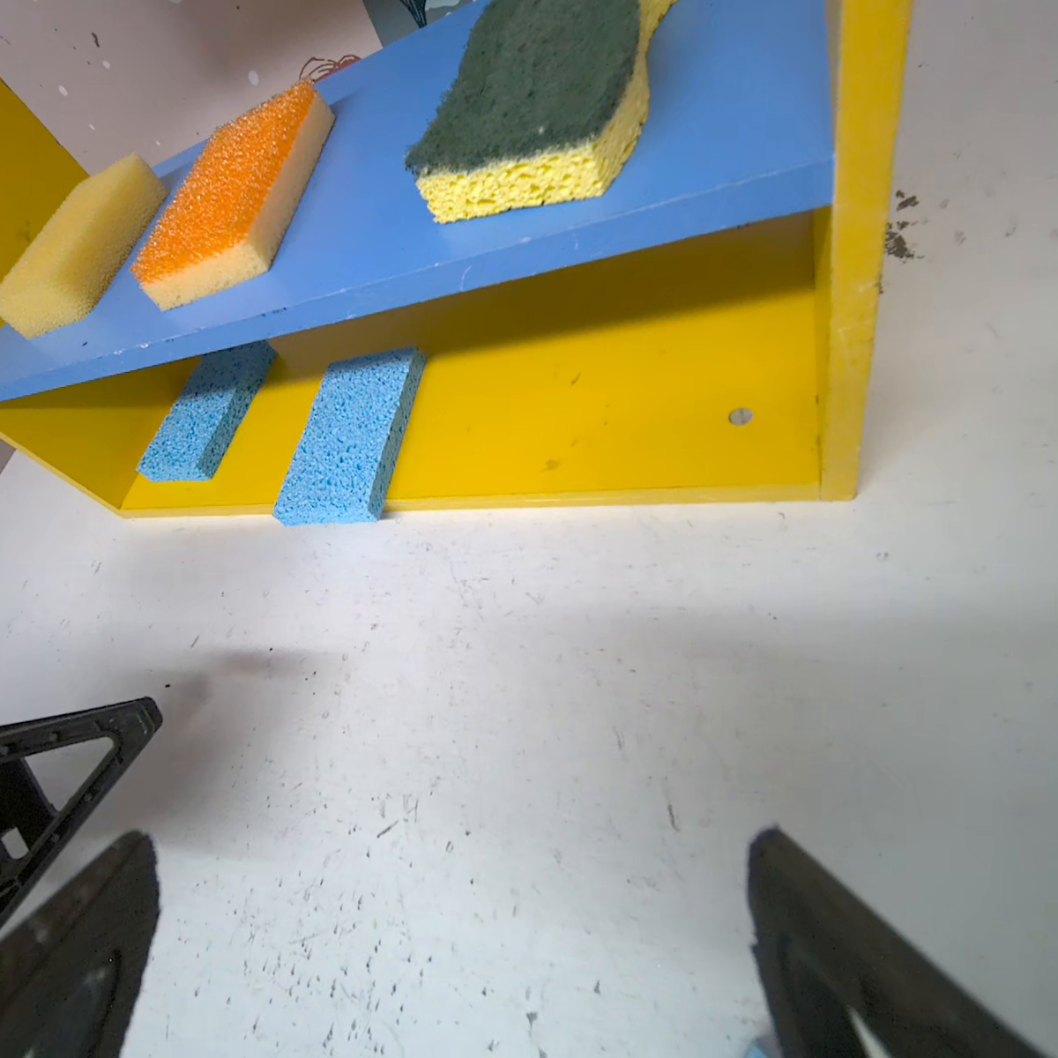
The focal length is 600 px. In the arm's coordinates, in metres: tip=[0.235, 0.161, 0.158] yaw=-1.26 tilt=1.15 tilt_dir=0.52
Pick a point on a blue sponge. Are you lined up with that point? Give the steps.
Blue sponge: pixel (358, 420)
Where the gripper would land if lowered straight down: (641, 939)
Gap right in the picture ≈ -0.124 m
Gap up in the picture ≈ 0.257 m
Picture right, in the arm's axes = (cos(yaw), sin(yaw)) = (cos(-1.26), sin(-1.26)) = (0.306, -0.952)
Picture up, in the arm's axes = (-sin(yaw), cos(yaw)) = (0.952, 0.306)
Move = gap right × picture right + gap up × picture up = -0.124 × (0.306, -0.952) + 0.257 × (0.952, 0.306) = (0.207, 0.197) m
Goal = tip + move = (0.235, 0.161) + (0.207, 0.197) = (0.442, 0.358) m
Length of the move = √(0.207² + 0.197²) = 0.286 m
Lined up (within 0.02 m)? 0.286 ≥ 0.02, so no
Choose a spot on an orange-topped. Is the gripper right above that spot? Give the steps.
Orange-topped: pixel (217, 236)
Where the gripper would land if lowered straight down: (641, 939)
Gap right in the picture ≈ -0.103 m
Gap up in the picture ≈ 0.222 m
Picture right, in the arm's axes = (cos(yaw), sin(yaw)) = (cos(-1.26), sin(-1.26)) = (0.306, -0.952)
Picture up, in the arm's axes = (-sin(yaw), cos(yaw)) = (0.952, 0.306)
Move = gap right × picture right + gap up × picture up = -0.103 × (0.306, -0.952) + 0.222 × (0.952, 0.306) = (0.180, 0.166) m
Goal = tip + move = (0.235, 0.161) + (0.180, 0.166) = (0.415, 0.327) m
Length of the move = √(0.180² + 0.166²) = 0.245 m
Lined up (within 0.02 m)? 0.245 ≥ 0.02, so no
